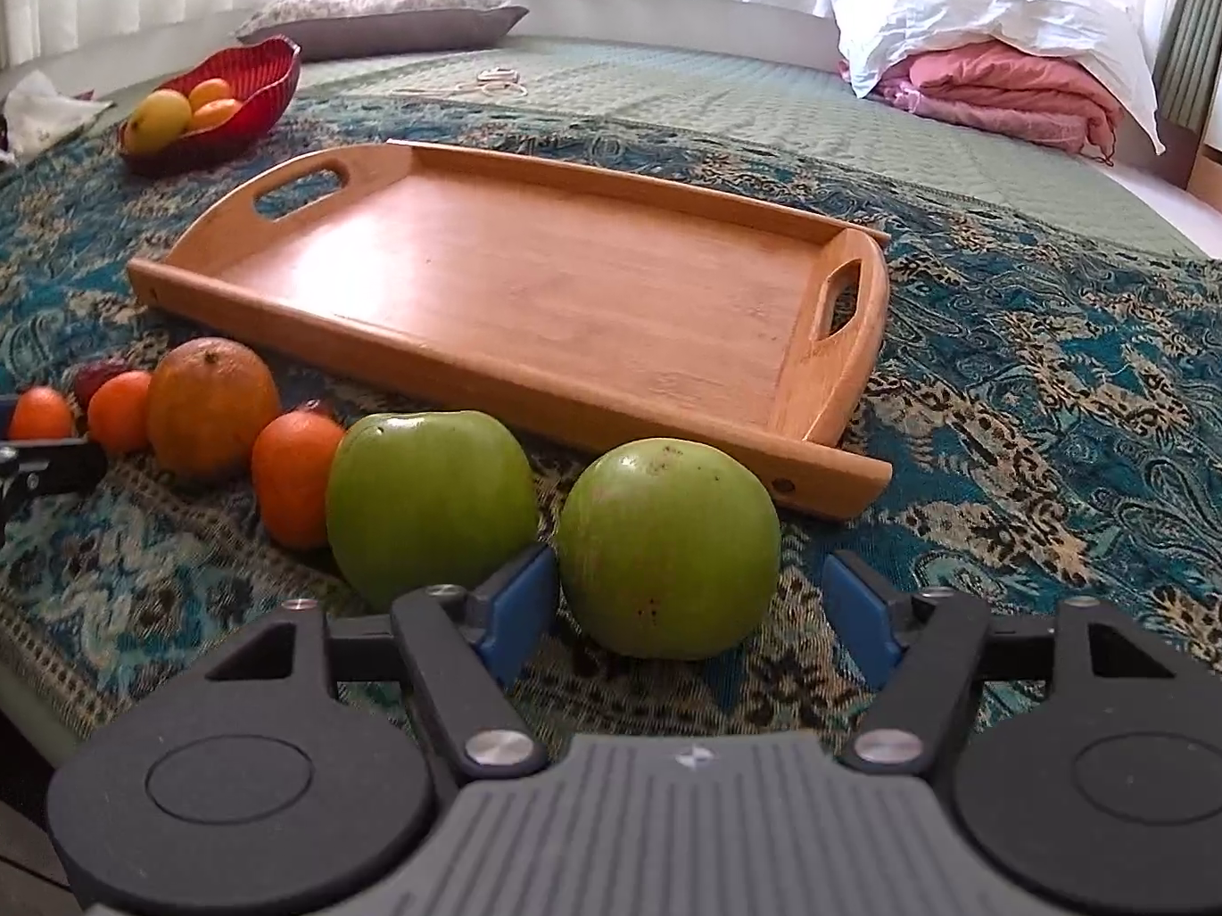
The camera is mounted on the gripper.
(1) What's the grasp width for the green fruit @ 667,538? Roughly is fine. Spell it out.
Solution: Five centimetres.
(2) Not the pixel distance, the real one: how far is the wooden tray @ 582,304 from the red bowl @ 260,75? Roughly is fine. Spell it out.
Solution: Fifty-eight centimetres.
